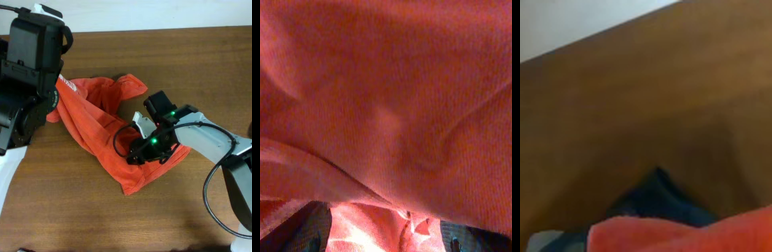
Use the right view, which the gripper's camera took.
(1) Which of the two, the point at (560, 69) or the point at (736, 24), is further from the camera? Reply in plain English.
Solution: It's the point at (560, 69).
(2) Can you tell how far the point at (699, 131) is from the camera? (in inches) Round it. Reply in plain English.
Solution: Maybe 23 inches.
(3) Looking at this photo, would you say the point at (667, 88) is nearer to the camera than the point at (574, 39)?
Solution: Yes.
(4) Depth to the point at (557, 222), please. (in inches) Round it. Reply in plain English.
Solution: About 25 inches from the camera.
(5) what depth is the point at (715, 70) at
(in inches) Round it. Reply in plain English.
Solution: Around 23 inches.
